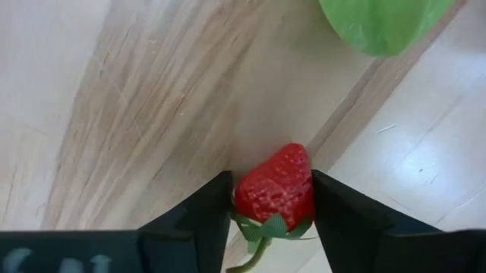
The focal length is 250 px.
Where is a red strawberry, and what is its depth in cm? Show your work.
Location: (275, 188)
Endpoints: (233, 209), (314, 204)
Size in pixels = √((314 - 233)² + (209 - 204)²) = 81 px
True size ≈ 3.1 cm
Distance from the camera = focal length × true size / size in pixels = 250 × 3.1 / 81 = 9.6 cm
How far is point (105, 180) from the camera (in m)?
0.104
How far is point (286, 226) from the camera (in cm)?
8.8
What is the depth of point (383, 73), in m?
0.096
